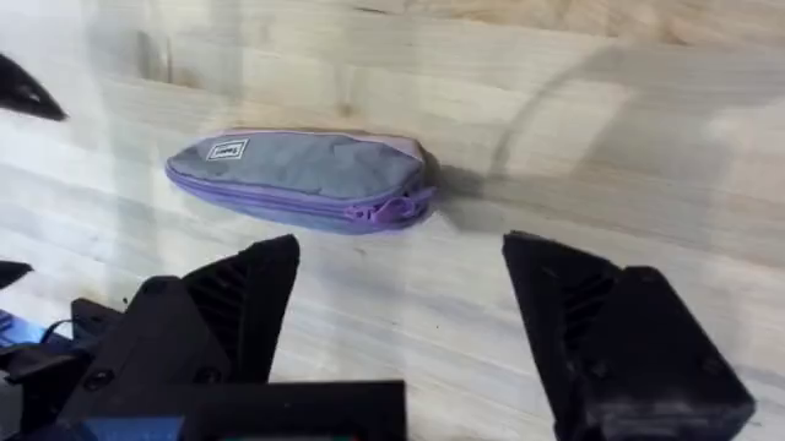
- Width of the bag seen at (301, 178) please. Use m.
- 0.076m
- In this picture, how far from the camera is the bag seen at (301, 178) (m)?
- 0.326m
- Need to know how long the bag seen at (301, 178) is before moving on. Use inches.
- 8.8in
